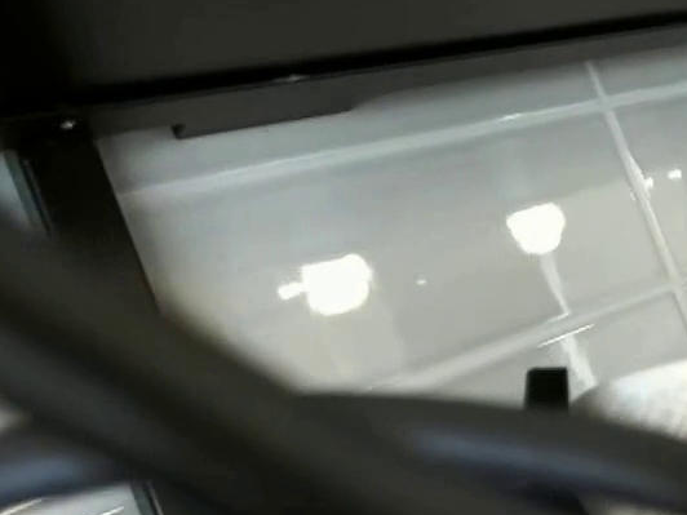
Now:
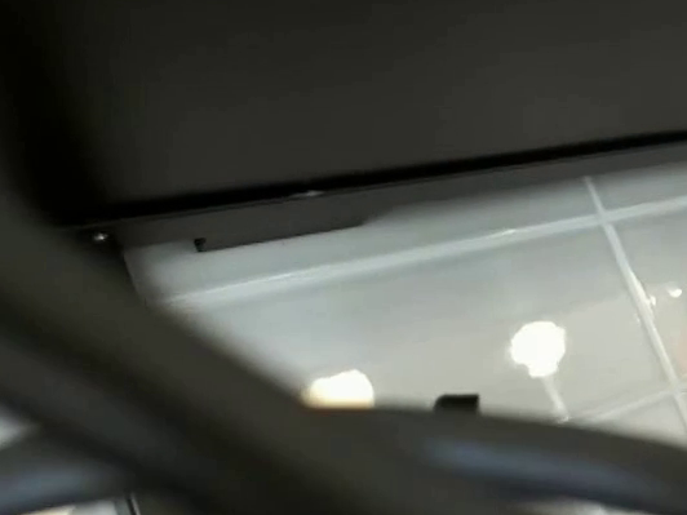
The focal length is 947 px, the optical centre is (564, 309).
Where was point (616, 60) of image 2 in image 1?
out of view
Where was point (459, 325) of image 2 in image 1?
[453, 217]
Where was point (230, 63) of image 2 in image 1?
out of view
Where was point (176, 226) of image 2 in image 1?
[151, 113]
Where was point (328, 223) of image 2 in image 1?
[315, 109]
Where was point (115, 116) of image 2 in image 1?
out of view
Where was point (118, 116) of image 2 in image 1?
out of view
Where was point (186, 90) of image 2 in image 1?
out of view
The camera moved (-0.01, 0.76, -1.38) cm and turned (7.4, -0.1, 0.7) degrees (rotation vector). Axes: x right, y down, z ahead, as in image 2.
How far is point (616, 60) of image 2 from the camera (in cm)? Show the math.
Same point in image 1: out of view, so can't triangulate
Depth ≈ 38.6 cm
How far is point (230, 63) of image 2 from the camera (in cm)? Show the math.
Same point in image 1: out of view, so can't triangulate
Depth ≈ 27.4 cm
